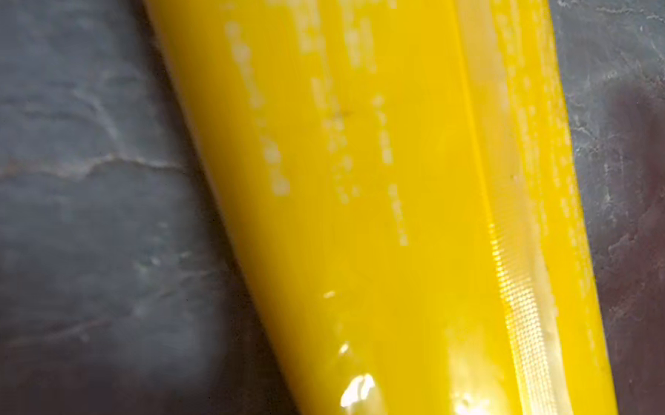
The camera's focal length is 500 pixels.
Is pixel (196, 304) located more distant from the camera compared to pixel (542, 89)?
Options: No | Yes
No

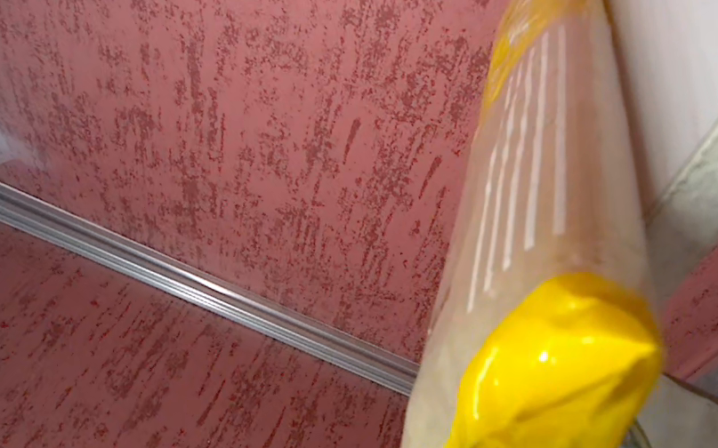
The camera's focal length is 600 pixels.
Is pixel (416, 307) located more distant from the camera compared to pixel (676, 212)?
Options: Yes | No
Yes

